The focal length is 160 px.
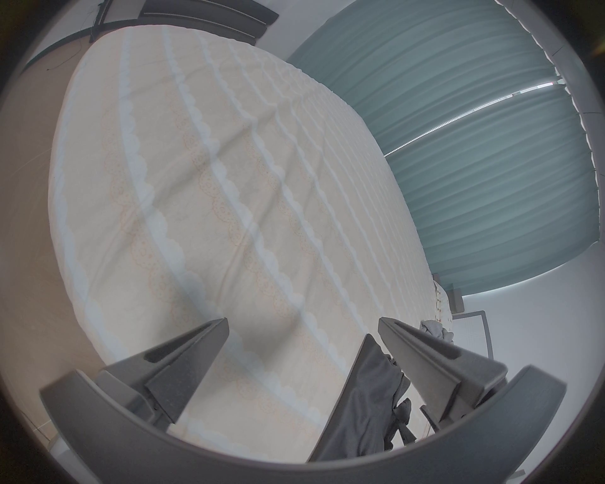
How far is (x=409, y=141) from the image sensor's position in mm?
1132

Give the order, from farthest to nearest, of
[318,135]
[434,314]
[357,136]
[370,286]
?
1. [434,314]
2. [357,136]
3. [318,135]
4. [370,286]

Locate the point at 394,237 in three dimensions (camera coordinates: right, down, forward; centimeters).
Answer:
(31.9, -1.5, 51.5)

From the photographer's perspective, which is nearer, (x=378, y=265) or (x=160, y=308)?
(x=160, y=308)

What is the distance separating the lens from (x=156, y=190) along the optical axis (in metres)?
0.102

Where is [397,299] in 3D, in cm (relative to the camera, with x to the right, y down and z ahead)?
(26.3, 15.6, 39.3)

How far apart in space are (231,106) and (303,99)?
11.18 inches

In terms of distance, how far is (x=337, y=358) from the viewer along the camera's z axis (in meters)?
0.189

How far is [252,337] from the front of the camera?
12.8 centimetres

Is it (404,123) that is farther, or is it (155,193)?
(404,123)

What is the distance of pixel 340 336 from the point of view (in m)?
0.205

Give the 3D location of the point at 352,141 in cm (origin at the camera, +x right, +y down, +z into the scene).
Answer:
(18.6, -36.5, 52.4)

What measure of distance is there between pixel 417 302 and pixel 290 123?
0.738m

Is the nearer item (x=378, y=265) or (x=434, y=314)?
(x=378, y=265)

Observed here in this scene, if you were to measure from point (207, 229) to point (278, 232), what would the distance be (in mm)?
76

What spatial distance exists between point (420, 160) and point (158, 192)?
1.698m

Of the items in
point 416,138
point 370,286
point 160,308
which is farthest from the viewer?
point 416,138

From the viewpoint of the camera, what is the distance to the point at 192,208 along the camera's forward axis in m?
0.124

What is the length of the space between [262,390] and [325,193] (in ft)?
0.921

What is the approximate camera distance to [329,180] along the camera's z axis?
0.297 metres

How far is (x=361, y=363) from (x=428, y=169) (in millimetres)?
1601

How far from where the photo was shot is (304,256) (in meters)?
0.199

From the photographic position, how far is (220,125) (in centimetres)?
15.6
